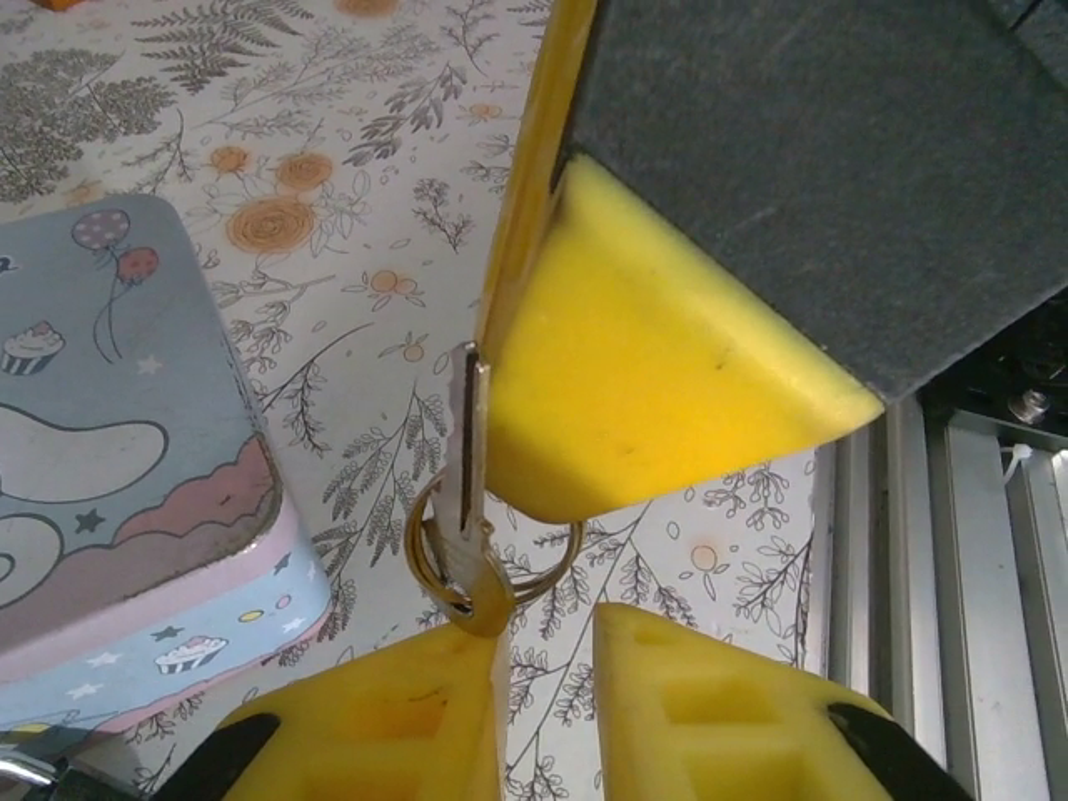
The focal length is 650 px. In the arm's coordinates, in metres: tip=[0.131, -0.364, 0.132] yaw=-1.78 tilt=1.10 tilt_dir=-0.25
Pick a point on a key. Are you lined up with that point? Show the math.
Key: pixel (474, 418)
Where the gripper would land, going straight down: (552, 639)
Error right in the picture ≈ -0.010 m
Error up in the picture ≈ 0.010 m
Picture right, in the arm's axes = (cos(yaw), sin(yaw)) = (cos(-1.78), sin(-1.78)) = (-0.208, -0.978)
Picture up, in the arm's axes = (-sin(yaw), cos(yaw)) = (0.978, -0.208)
Move = error right * picture right + error up * picture up = -0.010 * (-0.208, -0.978) + 0.010 * (0.978, -0.208) = (0.012, 0.008) m
Target = tip + move = (0.131, -0.364) + (0.012, 0.008) = (0.143, -0.356) m
Length of the move = sqrt(0.012^2 + 0.008^2) = 0.014 m
Lined up (within 0.02 m)? 0.014 < 0.02, so yes
